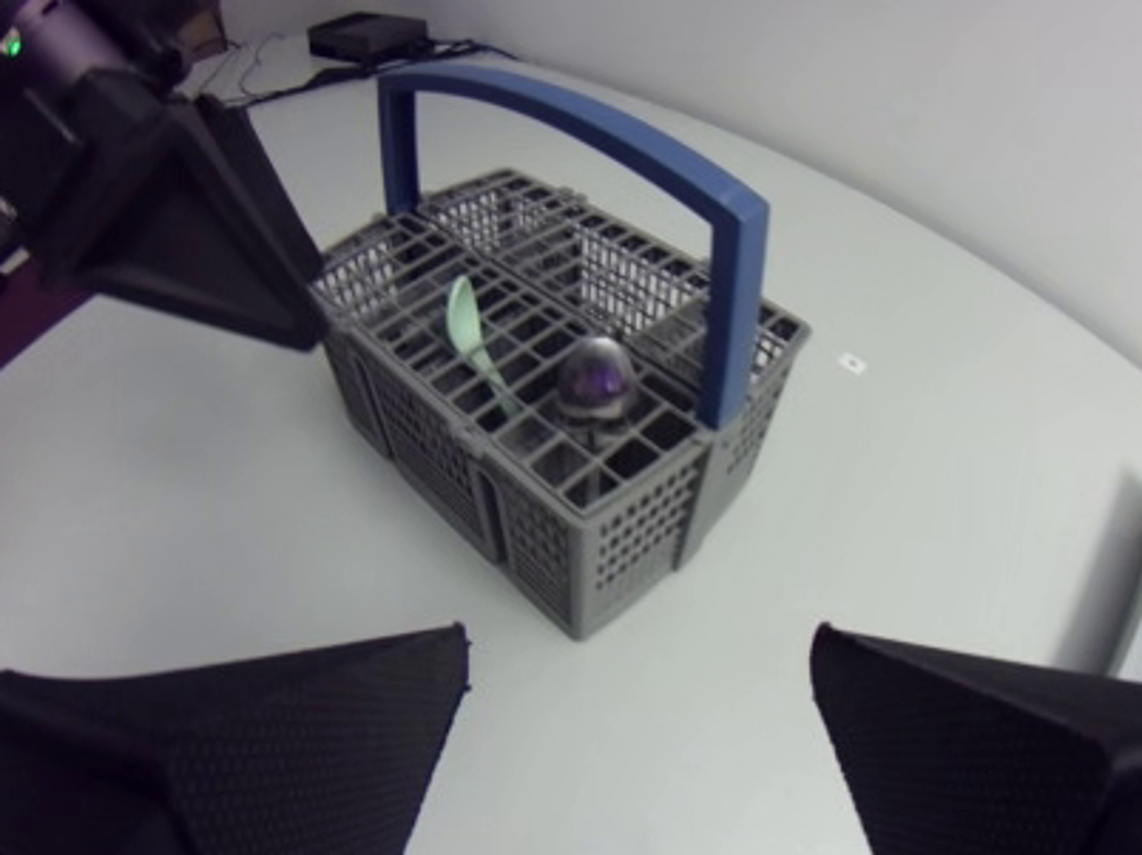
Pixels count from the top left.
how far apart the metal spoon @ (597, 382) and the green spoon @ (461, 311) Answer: Best guess: 0.066 metres.
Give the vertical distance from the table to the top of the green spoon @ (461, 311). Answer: Its top is 0.144 metres up.
